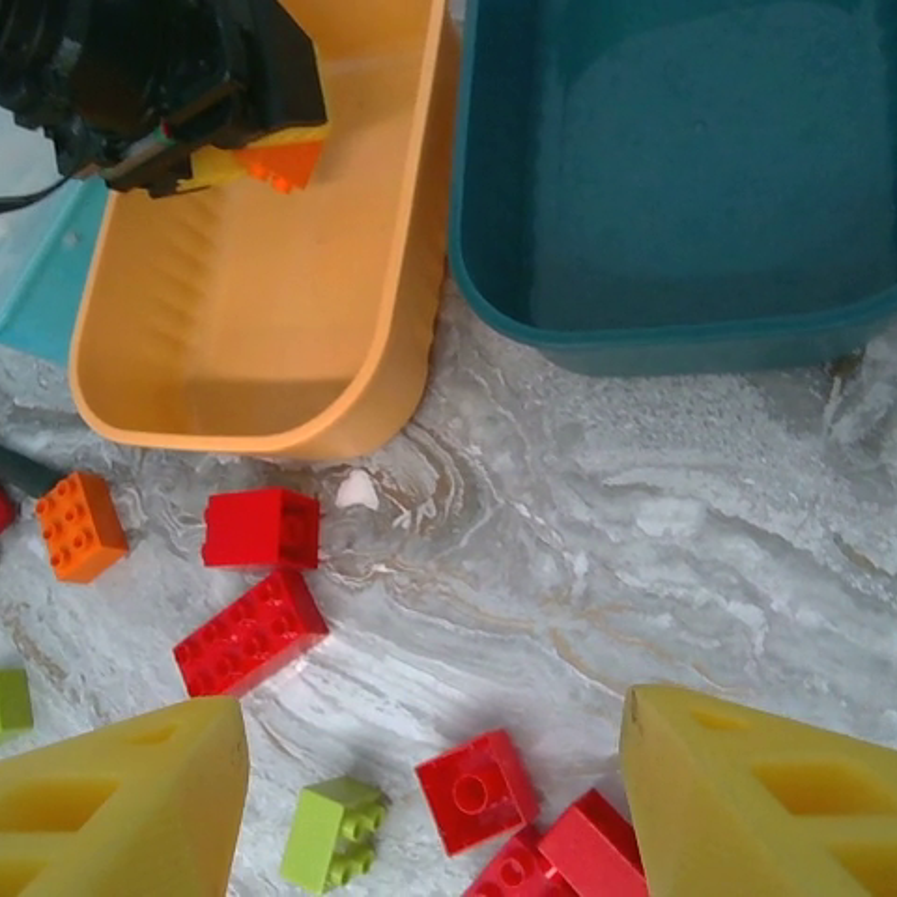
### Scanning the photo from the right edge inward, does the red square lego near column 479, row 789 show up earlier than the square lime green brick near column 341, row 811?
Yes.

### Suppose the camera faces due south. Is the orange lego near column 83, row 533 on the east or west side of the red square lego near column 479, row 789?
East.

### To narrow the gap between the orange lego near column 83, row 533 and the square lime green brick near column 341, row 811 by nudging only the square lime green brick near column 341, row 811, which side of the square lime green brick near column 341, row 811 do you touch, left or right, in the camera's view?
Right.

